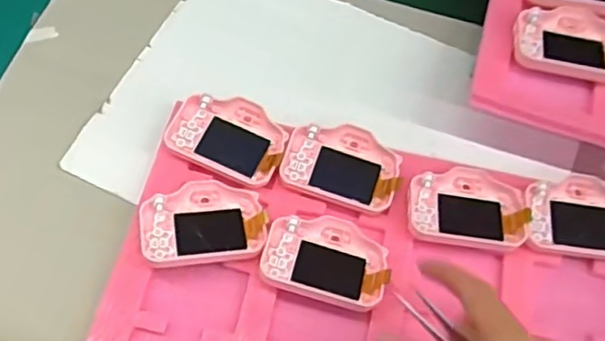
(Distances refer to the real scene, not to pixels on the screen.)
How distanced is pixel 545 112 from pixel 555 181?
0.05 m

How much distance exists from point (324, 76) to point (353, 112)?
0.04 meters

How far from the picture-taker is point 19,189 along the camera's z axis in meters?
0.46

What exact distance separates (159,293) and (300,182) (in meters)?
0.12

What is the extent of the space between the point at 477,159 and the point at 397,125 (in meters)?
0.07

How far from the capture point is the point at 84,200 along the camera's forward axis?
45.8 centimetres

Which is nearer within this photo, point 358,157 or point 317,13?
point 358,157

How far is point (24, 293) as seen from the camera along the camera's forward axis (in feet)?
1.41

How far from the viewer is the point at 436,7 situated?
0.56 metres

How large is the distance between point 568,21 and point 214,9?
291 mm

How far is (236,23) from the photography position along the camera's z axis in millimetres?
550

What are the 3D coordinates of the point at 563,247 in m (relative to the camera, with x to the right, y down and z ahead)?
(0.186, 0.055, 0.445)

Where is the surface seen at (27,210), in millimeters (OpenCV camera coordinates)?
(-199, 29, 452)

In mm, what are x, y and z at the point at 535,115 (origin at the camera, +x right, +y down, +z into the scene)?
(169, -39, 451)

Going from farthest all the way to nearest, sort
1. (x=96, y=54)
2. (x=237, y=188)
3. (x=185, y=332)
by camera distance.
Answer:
1. (x=96, y=54)
2. (x=237, y=188)
3. (x=185, y=332)

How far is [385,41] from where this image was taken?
1.801 ft

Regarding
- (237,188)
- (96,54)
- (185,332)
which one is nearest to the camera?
(185,332)

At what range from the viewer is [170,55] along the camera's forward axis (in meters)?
0.52

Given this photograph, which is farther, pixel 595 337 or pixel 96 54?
pixel 96 54

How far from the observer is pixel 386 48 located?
0.55m

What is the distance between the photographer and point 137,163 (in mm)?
474

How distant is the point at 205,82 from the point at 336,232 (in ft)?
0.60

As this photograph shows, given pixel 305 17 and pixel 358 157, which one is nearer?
pixel 358 157
